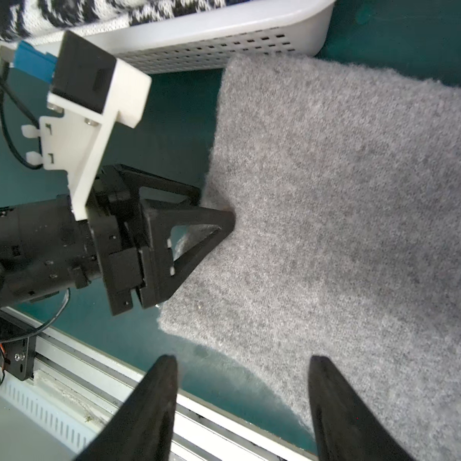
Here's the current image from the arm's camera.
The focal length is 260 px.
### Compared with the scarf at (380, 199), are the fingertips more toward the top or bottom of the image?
Bottom

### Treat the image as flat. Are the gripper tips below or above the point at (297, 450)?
Above

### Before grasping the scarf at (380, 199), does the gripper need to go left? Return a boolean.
False

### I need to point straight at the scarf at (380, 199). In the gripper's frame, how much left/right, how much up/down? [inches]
right by 3.7, then up by 1.1

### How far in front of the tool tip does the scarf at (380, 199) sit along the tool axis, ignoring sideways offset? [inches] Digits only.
3.9

